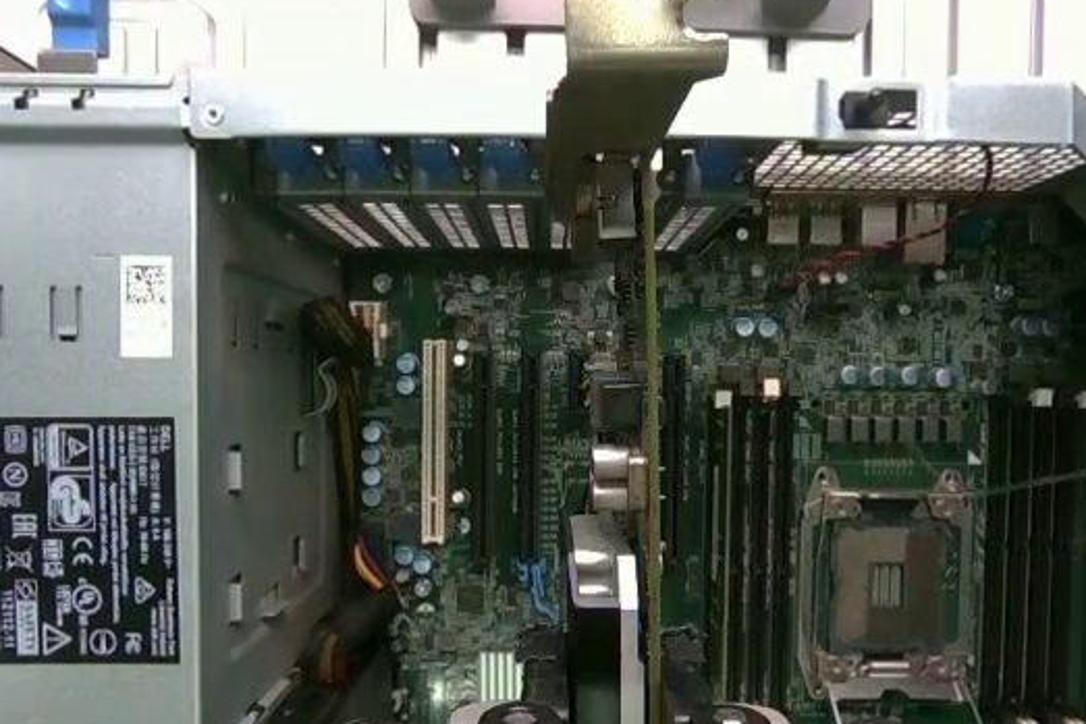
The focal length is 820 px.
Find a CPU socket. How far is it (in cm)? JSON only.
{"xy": [883, 602], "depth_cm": 35.7}
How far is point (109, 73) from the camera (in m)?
0.206
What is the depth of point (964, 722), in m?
0.360
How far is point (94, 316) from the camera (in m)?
0.207
